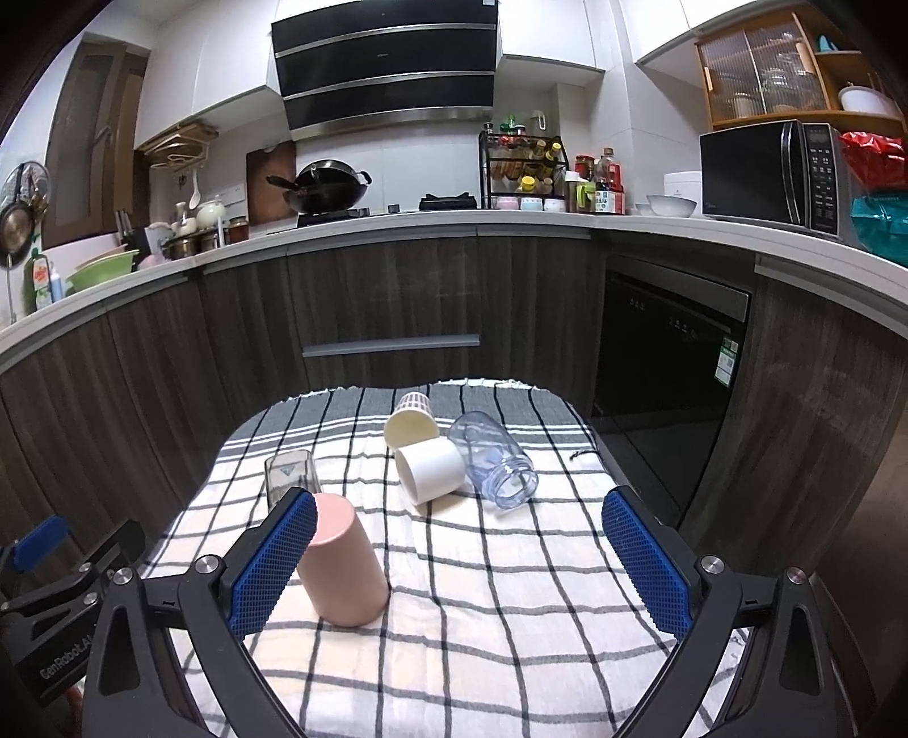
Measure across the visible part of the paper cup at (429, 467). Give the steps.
Actual size: about 6.4 cm
Endpoints: (421, 441), (439, 496)
Size in the image = sqrt((439 - 421)^2 + (496 - 441)^2) = 58 px
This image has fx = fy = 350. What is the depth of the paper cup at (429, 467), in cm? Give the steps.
Depth = focal length * actual size / size in the image = 350 * 6.4 / 58 = 38.6 cm
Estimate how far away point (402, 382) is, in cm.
116.3
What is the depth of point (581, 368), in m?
1.17
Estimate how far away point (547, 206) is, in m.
1.18
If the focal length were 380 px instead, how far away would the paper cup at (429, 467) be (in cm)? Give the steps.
Depth = focal length * actual size / size in the image = 380 * 6.4 / 58 = 41.9 cm
